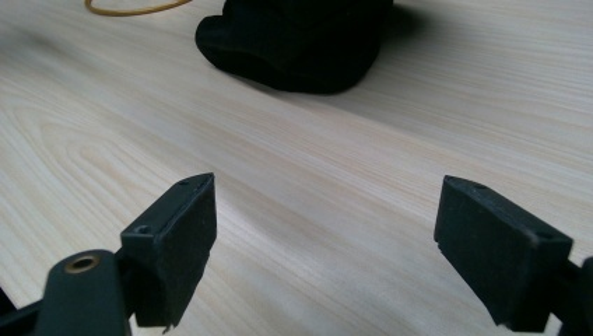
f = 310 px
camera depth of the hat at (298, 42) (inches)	7.8
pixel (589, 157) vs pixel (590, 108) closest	pixel (589, 157)
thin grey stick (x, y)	Thin grey stick not found
